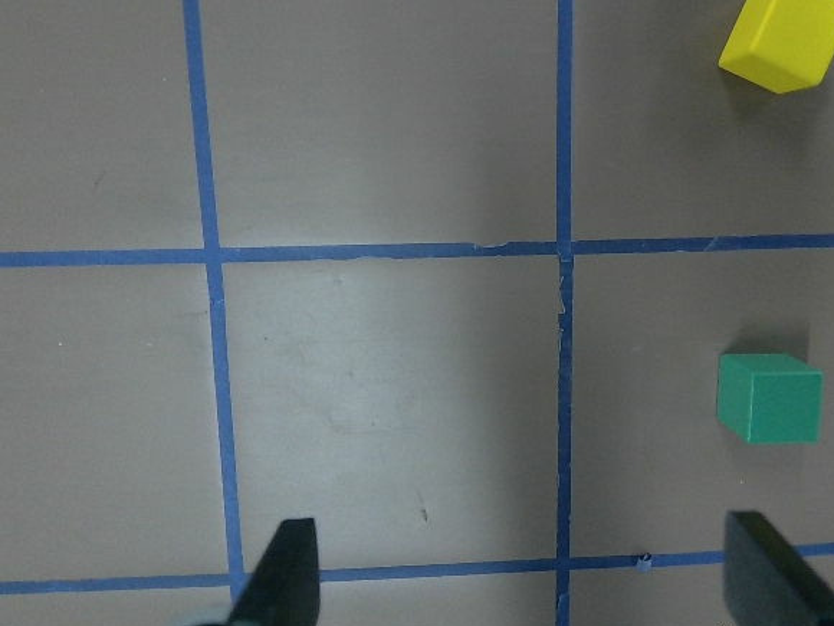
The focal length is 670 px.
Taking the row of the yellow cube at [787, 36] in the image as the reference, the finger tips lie below it.
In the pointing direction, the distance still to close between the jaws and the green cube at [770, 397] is 273 millimeters.
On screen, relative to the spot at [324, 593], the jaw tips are higher.
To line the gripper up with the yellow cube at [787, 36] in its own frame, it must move 184 millimeters up.
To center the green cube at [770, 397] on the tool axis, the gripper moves 189 millimeters to the right and 43 millimeters down.
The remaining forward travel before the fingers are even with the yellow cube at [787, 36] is 260 millimeters.
